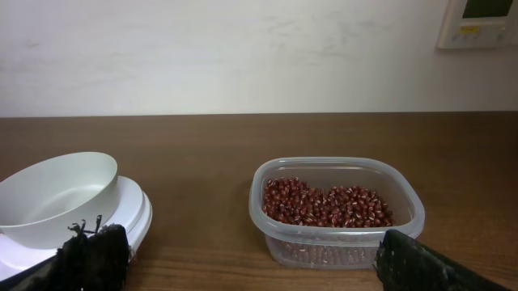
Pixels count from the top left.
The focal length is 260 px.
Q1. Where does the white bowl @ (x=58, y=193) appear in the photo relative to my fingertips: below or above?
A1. Above.

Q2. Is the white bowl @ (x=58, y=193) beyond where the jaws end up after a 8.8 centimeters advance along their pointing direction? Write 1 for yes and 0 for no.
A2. 1

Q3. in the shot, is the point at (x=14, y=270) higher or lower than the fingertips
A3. Lower.

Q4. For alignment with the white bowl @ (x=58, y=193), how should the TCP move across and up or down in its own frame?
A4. 24.2 centimeters to the left, 11.4 centimeters down.

